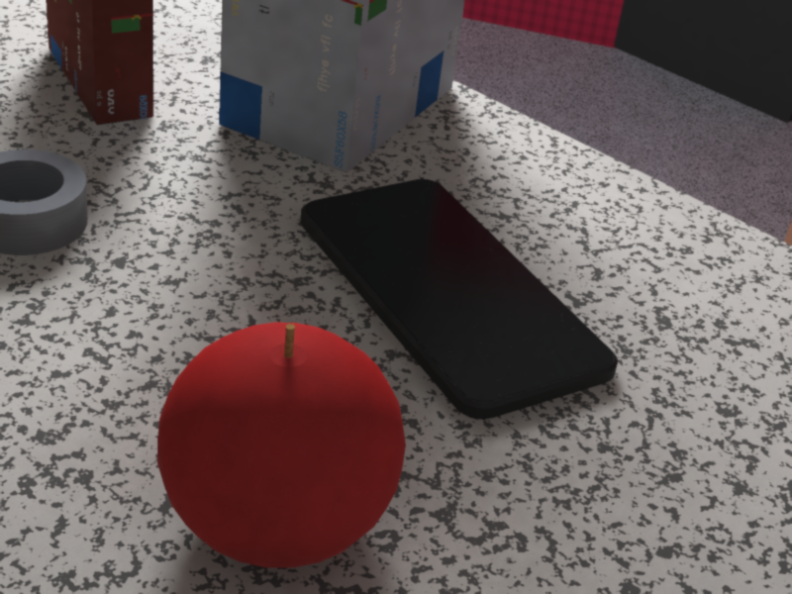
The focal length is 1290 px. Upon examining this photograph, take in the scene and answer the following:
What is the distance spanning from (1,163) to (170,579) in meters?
0.216

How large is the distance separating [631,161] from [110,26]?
6.535 ft

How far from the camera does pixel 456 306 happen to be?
0.491 meters

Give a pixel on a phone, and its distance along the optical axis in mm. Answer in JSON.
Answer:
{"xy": [457, 298], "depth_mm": 495}

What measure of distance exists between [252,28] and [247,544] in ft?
0.914

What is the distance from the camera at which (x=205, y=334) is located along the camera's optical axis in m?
0.475

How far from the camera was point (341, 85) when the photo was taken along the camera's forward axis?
55.6 cm

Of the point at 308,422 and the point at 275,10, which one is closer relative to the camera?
the point at 308,422

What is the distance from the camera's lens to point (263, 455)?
0.346 metres

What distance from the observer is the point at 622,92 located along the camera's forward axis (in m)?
2.704

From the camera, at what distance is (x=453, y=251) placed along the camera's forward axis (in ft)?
1.709

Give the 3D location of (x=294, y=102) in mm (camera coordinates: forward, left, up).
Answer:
(572, 45, 86)

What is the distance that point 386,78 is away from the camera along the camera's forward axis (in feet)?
1.898

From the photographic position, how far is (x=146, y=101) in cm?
59.3

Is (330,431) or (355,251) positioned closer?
(330,431)

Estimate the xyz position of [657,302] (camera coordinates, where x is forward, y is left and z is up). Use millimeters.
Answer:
(522, -106, -2)

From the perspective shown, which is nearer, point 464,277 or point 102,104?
point 464,277

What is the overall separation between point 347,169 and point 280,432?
0.814 feet
